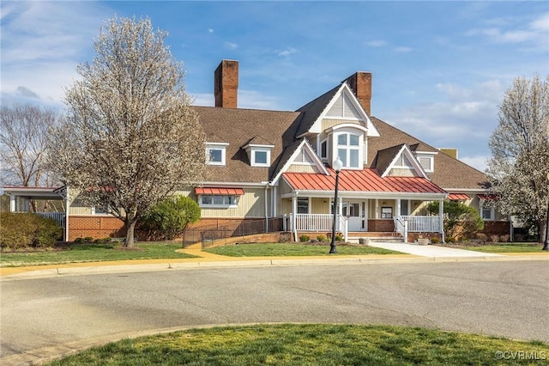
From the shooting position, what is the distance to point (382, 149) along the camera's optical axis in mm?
36156

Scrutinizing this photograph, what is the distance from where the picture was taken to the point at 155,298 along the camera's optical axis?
11.0m

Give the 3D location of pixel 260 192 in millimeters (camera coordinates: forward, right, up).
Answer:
(32125, -861, -548)

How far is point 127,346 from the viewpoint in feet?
21.8

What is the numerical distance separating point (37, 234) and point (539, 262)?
21.2 m

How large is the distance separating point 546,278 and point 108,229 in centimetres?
2243

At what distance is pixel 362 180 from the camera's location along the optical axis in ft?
105

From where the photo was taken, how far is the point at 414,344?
267 inches

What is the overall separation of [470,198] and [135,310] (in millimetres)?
29518

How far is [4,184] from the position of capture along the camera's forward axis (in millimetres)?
51781

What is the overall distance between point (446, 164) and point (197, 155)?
20.2 meters

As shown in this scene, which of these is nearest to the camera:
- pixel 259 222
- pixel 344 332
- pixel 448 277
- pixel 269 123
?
pixel 344 332

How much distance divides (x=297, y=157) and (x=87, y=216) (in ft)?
41.2

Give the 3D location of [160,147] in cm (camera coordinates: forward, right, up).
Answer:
(2236, -481, 151)

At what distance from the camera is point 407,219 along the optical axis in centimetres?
3088

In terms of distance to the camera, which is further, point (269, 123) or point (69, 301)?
point (269, 123)

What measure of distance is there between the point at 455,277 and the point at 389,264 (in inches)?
166

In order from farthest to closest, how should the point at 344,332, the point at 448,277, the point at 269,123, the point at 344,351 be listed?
the point at 269,123 → the point at 448,277 → the point at 344,332 → the point at 344,351

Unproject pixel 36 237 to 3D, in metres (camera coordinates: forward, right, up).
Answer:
(23.80, -10.72, -2.45)

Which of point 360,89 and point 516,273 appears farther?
point 360,89

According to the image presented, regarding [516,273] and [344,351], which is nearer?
[344,351]

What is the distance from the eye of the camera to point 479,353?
6.27 metres

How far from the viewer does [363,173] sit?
33.2 m
